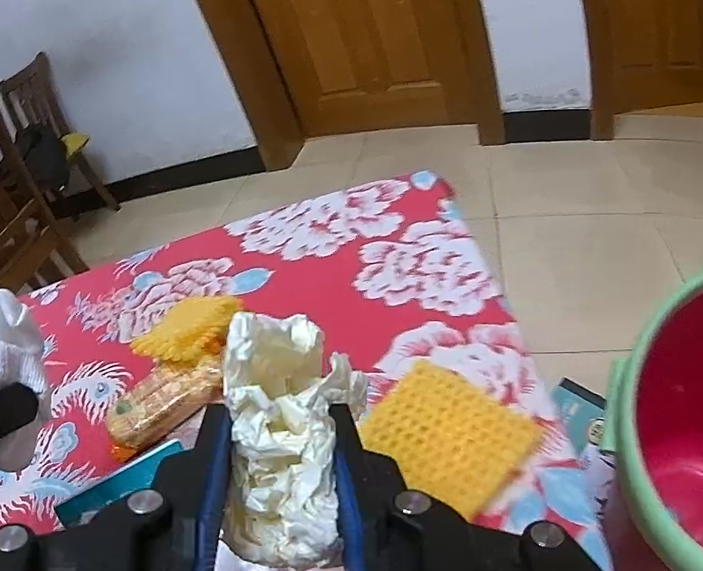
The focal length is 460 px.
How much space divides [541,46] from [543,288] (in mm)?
888

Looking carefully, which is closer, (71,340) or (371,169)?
(71,340)

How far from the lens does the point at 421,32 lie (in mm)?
1564

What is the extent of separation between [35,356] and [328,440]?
0.145m

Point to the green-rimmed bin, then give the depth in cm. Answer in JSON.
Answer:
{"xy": [664, 322], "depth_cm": 27.8}

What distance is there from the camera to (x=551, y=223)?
121.0 cm

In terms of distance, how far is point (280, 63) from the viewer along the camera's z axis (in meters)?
1.802

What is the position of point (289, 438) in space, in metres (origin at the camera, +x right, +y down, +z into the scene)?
(-0.014, 0.038, 0.107)

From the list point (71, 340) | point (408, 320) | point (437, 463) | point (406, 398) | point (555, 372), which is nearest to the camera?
point (437, 463)

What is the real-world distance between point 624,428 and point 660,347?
0.090 meters

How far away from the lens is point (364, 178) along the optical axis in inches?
64.52

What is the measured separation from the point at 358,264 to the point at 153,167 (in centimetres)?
194.3

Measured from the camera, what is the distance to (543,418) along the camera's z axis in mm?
223

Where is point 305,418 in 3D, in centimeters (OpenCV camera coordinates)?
(-1.1, 3.4, 11.1)

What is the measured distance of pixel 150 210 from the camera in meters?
1.942

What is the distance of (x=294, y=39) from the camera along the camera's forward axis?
5.609 feet

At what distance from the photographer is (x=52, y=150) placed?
5.210ft

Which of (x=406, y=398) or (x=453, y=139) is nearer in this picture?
(x=406, y=398)
